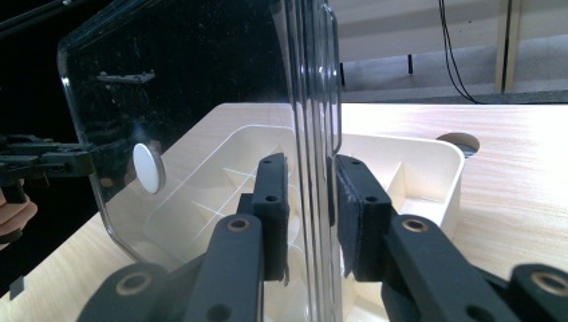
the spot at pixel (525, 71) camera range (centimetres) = 132.7
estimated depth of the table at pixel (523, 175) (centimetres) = 28.4
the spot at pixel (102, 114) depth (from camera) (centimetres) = 26.6
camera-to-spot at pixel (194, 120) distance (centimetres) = 19.2
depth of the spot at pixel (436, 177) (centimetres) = 27.7
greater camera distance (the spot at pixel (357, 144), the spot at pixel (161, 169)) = spot at pixel (357, 144)
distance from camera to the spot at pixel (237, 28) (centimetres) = 13.9
